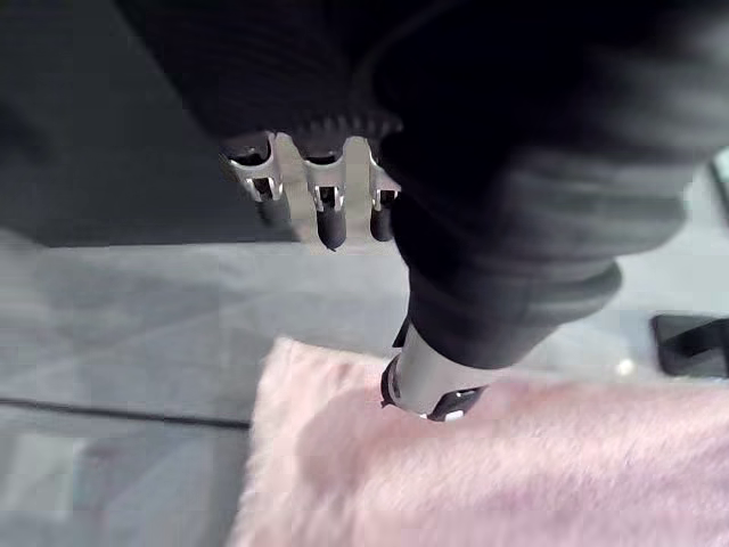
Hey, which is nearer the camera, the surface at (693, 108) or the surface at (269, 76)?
the surface at (693, 108)
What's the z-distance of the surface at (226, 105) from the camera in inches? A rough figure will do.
3 inches
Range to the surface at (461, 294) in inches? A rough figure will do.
3 inches
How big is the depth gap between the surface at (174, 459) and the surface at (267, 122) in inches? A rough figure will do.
10 inches
